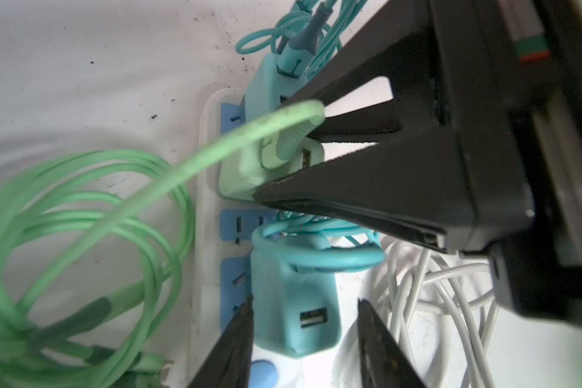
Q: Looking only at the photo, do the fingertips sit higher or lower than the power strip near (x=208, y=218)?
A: lower
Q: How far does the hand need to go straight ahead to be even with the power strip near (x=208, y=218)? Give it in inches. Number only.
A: 2.2
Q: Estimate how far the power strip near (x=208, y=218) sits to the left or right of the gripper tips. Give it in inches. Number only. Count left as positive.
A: +2.1
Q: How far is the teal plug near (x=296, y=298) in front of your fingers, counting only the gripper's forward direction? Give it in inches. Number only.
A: 0.3
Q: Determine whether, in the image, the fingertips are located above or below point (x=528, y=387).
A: above
